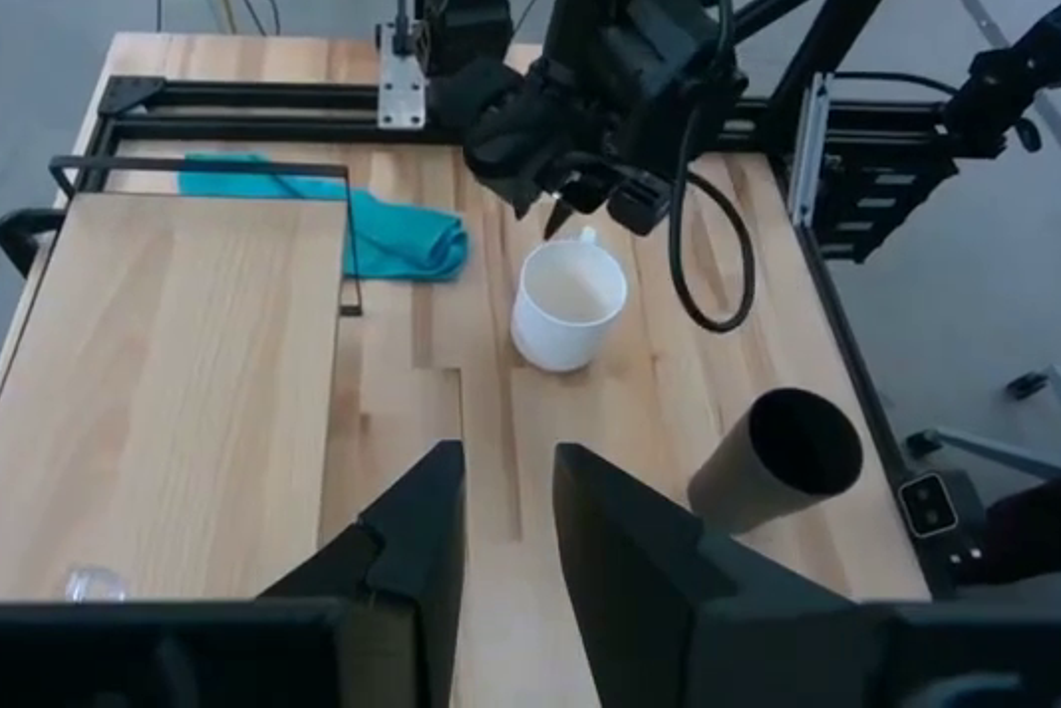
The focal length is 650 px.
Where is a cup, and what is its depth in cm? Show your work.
Location: (573, 283)
Opposite edges: (527, 358), (598, 245)
Span in the image = √((598 - 527)² + (358 - 245)²) = 133 px
Actual span ≈ 11.4 cm
Distance = focal length × actual span / span in the image = 650 × 11.4 / 133 = 55.7 cm
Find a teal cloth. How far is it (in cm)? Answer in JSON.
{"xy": [414, 239], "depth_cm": 62.1}
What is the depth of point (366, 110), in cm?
72.8
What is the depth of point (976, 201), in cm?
186.0
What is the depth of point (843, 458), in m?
0.43
